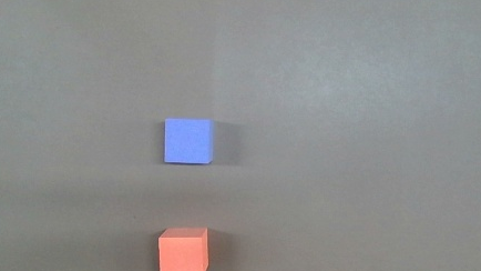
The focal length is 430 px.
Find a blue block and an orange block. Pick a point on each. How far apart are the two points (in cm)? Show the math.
Blue block: at (187, 136), depth ≈ 58.7 cm
Orange block: at (183, 246), depth ≈ 60.7 cm
Difference across the image ≈ 15.3 cm
Depth difference = 60.7 − 58.7 = 2.0 cm
Distance = √(difference across the image² + depth difference²) = √(15.3² + 2.0²) = 15.4 cm
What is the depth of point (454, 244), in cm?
66.4
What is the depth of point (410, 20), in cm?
62.2
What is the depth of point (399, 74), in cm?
63.2
